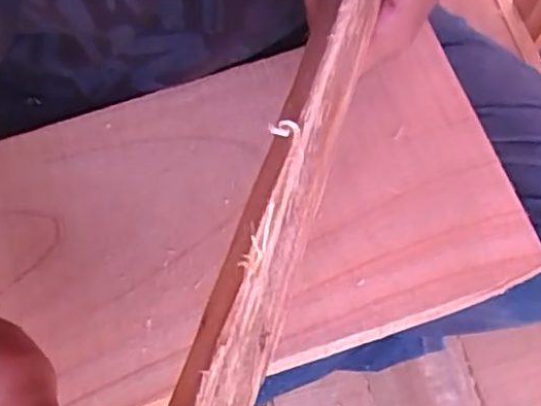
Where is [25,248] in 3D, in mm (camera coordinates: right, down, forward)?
(-154, 29, 417)

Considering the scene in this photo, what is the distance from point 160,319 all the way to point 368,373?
0.934 ft

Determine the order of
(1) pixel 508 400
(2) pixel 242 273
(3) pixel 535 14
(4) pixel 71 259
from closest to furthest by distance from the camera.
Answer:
(2) pixel 242 273 < (4) pixel 71 259 < (1) pixel 508 400 < (3) pixel 535 14

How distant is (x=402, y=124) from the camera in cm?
42.3

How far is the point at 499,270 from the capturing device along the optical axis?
0.375m

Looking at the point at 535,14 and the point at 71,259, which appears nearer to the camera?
the point at 71,259

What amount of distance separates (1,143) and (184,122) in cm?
12.8

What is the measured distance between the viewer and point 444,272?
378mm

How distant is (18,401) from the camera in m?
0.234

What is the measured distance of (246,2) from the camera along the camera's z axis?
0.384 meters

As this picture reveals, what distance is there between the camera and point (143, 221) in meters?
0.416

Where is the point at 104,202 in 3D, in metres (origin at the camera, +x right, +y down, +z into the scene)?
(-0.107, 0.000, 0.426)

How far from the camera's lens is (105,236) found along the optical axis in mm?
415

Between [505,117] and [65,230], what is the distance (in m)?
0.304

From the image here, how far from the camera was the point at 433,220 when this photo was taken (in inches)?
15.46

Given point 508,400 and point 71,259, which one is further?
point 508,400

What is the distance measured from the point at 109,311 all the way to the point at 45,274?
50 mm

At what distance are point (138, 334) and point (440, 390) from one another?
324 millimetres

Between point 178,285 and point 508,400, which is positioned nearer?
point 178,285

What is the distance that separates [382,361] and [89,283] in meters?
0.292

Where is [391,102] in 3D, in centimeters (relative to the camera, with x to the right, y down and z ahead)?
(7.9, -6.6, 43.2)

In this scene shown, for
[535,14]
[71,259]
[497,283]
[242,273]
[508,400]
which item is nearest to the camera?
[242,273]

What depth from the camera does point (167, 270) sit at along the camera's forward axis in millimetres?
399
